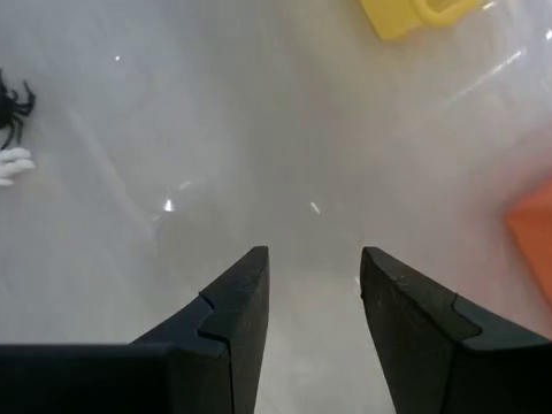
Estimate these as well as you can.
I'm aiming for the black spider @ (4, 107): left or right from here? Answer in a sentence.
From the hand's current position, the black spider @ (4, 107) is to the left.

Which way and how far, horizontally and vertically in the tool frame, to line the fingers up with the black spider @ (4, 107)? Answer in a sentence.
The alignment correction needed for the black spider @ (4, 107) in gripper coordinates is 5.5 in left and 1.5 in up.

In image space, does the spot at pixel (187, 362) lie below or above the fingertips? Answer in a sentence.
The spot at pixel (187, 362) appears below the fingertips in the camera image.

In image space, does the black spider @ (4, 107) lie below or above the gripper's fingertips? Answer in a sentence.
The black spider @ (4, 107) appears above the gripper's fingertips in the image.

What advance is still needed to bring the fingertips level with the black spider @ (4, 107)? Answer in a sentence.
Counting only the direction the gripper points, the black spider @ (4, 107) is ahead of the jaw tips by 3.0 in.

